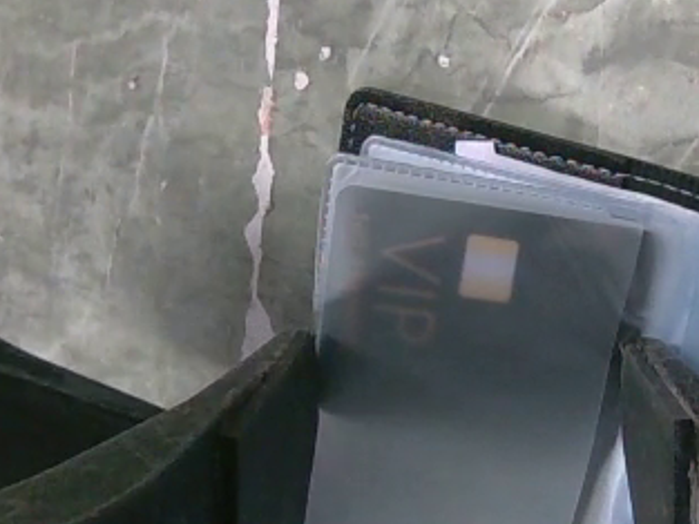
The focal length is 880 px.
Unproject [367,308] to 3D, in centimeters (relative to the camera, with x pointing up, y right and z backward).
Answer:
(-0.8, 0.3, -15.2)

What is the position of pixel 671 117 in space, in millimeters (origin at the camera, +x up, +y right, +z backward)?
(24, 52, -136)

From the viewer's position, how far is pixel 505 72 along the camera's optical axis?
154mm

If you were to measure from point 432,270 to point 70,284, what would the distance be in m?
0.138

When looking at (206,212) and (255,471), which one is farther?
(206,212)

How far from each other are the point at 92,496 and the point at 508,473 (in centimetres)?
8.5

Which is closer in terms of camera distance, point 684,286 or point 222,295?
point 684,286

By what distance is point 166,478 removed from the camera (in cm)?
9.2

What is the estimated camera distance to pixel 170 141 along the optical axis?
216mm

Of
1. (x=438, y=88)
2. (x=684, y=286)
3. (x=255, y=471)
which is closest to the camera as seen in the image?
(x=255, y=471)

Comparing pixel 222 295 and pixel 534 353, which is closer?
pixel 534 353

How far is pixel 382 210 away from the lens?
5.84 inches

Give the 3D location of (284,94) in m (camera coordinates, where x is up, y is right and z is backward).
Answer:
(0.035, -0.013, -0.190)

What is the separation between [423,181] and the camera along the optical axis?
146 mm

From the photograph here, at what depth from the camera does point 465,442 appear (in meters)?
0.154

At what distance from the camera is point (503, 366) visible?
0.148 metres

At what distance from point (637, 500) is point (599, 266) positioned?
1.46 inches

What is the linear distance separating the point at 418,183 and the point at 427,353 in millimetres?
29

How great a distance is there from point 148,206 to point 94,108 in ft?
0.095

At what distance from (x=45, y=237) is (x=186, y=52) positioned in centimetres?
8.0

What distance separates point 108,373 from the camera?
0.830 ft

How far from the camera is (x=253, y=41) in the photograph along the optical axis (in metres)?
0.192

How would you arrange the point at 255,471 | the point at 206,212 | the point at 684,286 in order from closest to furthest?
1. the point at 255,471
2. the point at 684,286
3. the point at 206,212
